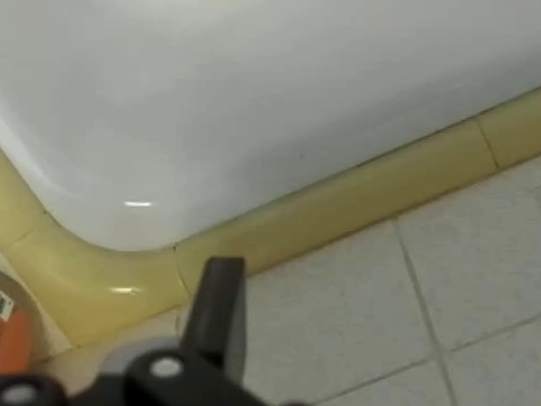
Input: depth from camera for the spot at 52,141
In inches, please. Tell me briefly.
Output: The spot at 52,141 is at a depth of 14.9 inches.
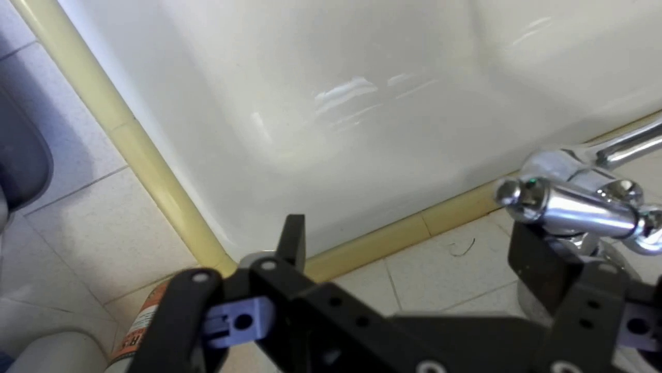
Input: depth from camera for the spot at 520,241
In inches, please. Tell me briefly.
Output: The spot at 520,241 is at a depth of 5.9 inches.
